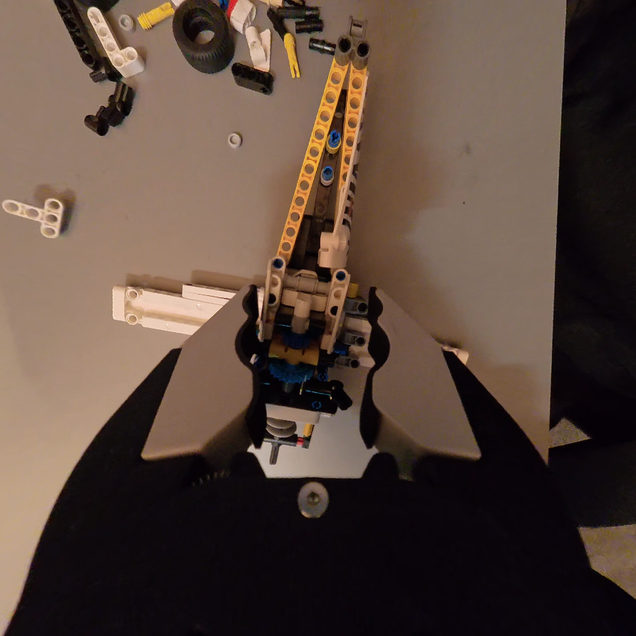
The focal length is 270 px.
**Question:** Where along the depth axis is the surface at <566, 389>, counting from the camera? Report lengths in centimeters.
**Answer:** 25.8 cm, roughly.

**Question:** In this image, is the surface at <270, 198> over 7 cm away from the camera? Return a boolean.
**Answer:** true

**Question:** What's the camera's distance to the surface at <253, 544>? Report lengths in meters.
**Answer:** The depth is 0.045 m.

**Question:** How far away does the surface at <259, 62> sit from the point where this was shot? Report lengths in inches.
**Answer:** 6.2 in from the camera.

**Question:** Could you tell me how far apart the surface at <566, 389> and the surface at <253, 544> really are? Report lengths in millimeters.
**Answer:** Somewhere around 331 mm.

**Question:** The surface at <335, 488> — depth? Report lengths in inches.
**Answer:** The surface at <335, 488> sits about 2.0 in away.

